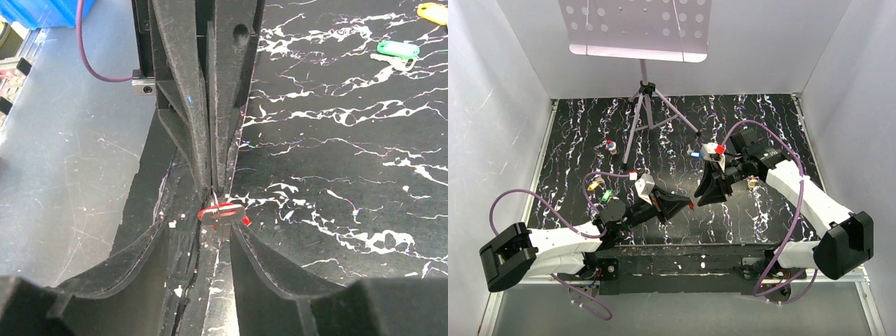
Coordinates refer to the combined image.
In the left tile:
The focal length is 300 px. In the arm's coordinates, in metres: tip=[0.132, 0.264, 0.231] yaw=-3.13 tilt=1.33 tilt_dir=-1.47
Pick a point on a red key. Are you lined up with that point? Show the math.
Red key: at (221, 215)
Where the gripper would land if it went straight down: (264, 287)
Gap right in the image ≈ 0.009 m (measured in the arm's xy plane; from this camera angle, the point appears left of the landing spot)
Gap up in the image ≈ 0.009 m
Image right, in the arm's axes = (cos(yaw), sin(yaw)) = (cos(-3.13), sin(-3.13)) = (-1.000, -0.012)
Image up, in the arm's axes = (-sin(yaw), cos(yaw)) = (0.012, -1.000)
Move = gap right × image right + gap up × image up = 0.009 × (-1.000, -0.012) + 0.009 × (0.012, -1.000) = (-0.009, -0.009) m
Goal = tip + move = (0.132, 0.264) + (-0.009, -0.009) = (0.123, 0.255) m
Distance to move = √((-0.009)² + (-0.009)²) = 0.013 m
Lined up (within 0.02 m)? 0.013 < 0.02, so yes
